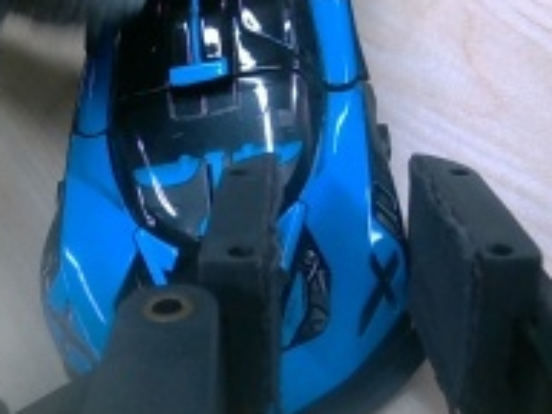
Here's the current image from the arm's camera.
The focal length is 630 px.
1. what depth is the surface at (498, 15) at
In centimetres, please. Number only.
15.3
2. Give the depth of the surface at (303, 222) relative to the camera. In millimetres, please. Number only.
93
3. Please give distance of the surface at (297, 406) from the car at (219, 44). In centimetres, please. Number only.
6.1
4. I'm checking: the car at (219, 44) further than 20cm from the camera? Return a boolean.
false
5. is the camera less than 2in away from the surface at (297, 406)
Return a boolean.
false
